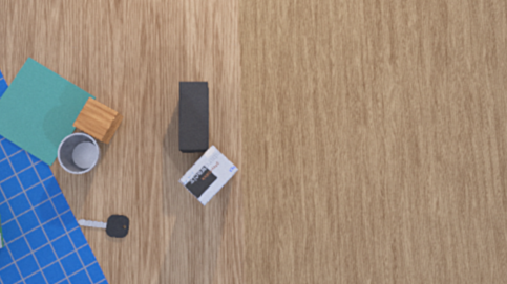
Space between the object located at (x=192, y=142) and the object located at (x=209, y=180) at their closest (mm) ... 5 mm
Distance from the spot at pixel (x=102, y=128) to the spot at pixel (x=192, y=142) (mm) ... 105 mm
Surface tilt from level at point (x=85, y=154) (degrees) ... 0°
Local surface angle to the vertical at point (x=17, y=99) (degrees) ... 90°
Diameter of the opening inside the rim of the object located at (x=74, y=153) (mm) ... 43 mm
